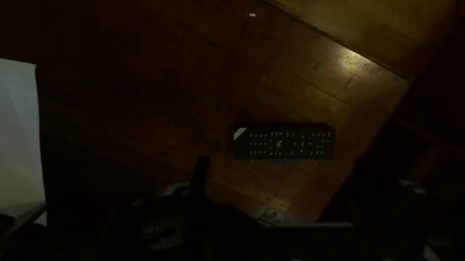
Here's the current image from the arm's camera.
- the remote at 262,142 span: 0.157m.
